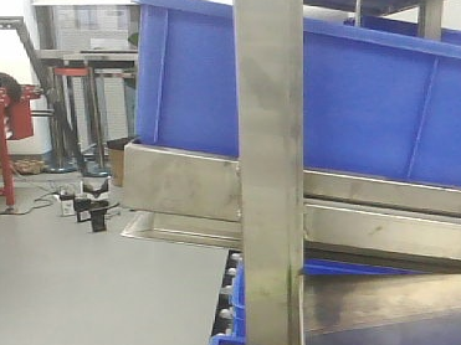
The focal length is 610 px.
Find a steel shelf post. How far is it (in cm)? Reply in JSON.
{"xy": [269, 163], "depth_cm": 59.2}
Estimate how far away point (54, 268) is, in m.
2.675
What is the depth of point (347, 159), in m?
0.688
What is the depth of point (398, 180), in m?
0.678
